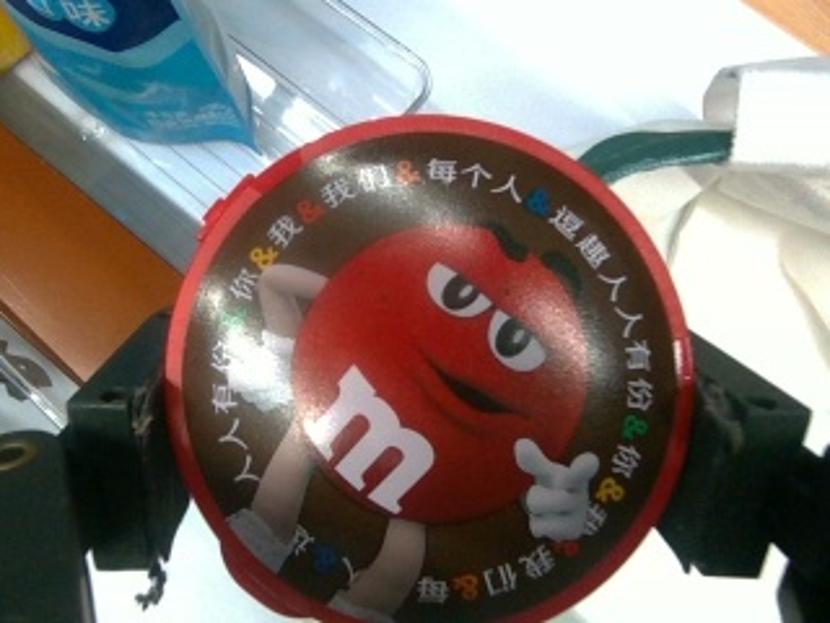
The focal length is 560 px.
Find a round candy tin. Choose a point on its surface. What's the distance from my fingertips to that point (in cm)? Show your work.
Where the fingertips would meet: at (390, 354), depth ≈ 11.2 cm
Round candy tin: at (429, 362), depth ≈ 7.8 cm
Forward = object depth − fingertip depth = 7.8 − 11.2 = -3.4 cm
Right of the fingertips ≈ 0.3 cm
Down from the fingertips ≈ -0.1 cm
Total distance = √(forward² + right² + down²) = √((-3.4)² + 0.3² + (-0.1)²) = 3.4 cm
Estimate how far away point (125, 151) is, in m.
0.256
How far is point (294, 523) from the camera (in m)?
0.078
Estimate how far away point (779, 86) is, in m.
0.108
